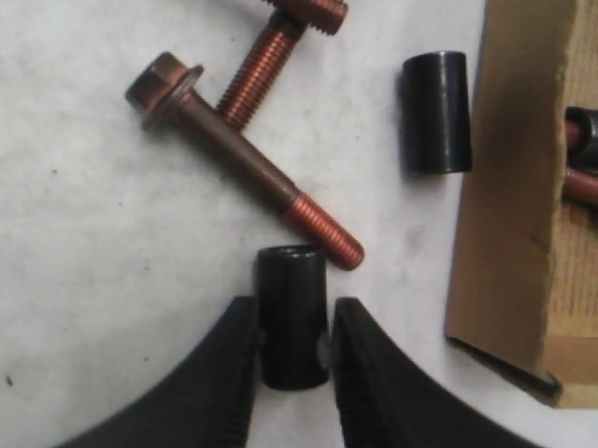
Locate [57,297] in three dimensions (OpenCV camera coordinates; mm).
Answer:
(-56, 22, 107)

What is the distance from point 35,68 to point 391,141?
0.307 feet

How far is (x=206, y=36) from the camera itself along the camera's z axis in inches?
4.61

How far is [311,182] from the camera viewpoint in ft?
0.420

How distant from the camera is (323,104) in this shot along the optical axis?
5.07 inches

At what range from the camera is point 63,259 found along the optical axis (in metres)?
0.107

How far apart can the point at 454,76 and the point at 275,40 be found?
0.163ft

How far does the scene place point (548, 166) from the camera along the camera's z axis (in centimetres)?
11.6

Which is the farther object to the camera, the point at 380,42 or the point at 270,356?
the point at 380,42

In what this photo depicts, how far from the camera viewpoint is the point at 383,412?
7.0 cm

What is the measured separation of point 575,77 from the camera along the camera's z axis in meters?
0.160

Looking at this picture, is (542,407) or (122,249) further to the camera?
(542,407)

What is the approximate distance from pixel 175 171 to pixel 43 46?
0.130 feet

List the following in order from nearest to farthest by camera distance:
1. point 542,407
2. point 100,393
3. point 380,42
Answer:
point 100,393, point 380,42, point 542,407

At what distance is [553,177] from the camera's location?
0.114 m

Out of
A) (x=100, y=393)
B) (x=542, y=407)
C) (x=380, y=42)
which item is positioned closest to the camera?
(x=100, y=393)

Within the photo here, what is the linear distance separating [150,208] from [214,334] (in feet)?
0.123

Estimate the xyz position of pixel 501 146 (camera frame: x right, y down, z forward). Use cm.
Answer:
(5.7, -1.6, 13.1)

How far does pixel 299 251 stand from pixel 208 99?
45mm

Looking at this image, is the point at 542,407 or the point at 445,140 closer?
the point at 445,140

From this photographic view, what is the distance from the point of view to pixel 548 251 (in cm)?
11.3

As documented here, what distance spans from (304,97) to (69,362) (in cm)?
8.8

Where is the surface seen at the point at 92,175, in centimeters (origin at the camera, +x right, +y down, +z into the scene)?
(-4.9, -0.7, 10.8)
